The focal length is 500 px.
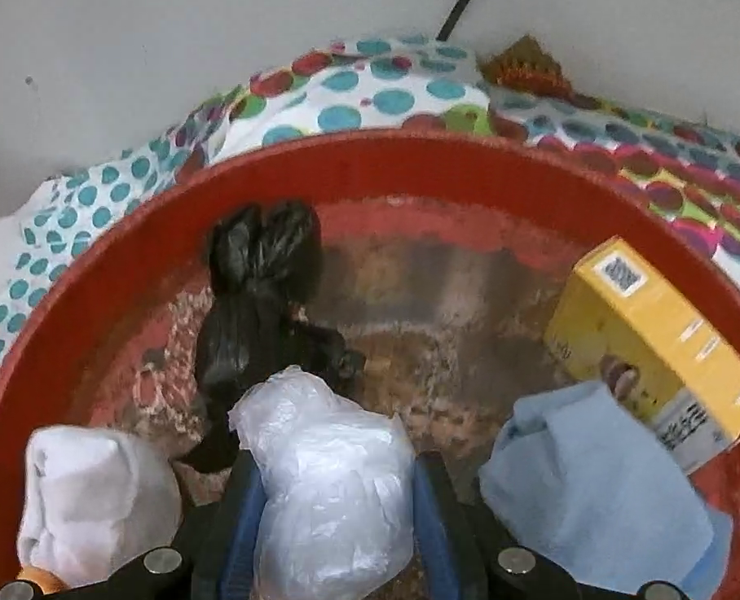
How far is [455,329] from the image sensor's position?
0.702 feet

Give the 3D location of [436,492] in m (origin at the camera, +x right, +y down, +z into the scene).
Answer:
(0.014, 0.038, 0.095)

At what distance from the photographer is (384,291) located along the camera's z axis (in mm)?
226

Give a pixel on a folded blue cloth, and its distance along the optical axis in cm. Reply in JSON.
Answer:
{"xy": [596, 502], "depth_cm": 13.1}

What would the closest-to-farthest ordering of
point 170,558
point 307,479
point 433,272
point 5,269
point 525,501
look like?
point 170,558, point 307,479, point 525,501, point 433,272, point 5,269

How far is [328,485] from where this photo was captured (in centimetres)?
10.2

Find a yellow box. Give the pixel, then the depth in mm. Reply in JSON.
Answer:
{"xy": [661, 348], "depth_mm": 148}

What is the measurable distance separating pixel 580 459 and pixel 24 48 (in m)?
0.597

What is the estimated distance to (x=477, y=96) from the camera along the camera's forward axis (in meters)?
0.293

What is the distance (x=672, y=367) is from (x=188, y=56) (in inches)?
17.15

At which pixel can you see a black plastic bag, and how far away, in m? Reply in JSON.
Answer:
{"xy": [257, 291], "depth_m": 0.193}

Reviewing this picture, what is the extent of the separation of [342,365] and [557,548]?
0.314 feet

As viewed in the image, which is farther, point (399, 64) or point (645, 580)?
point (399, 64)

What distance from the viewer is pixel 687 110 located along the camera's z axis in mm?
326

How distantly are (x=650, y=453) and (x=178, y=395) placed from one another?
17.9cm

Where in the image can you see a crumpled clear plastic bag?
(331, 486)

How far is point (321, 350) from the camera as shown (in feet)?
0.568

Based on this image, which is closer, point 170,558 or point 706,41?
point 170,558

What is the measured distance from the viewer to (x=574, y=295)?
17.5 cm

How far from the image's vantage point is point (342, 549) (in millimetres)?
95

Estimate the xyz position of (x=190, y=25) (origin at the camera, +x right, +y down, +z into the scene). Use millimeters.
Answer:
(-150, -241, 369)
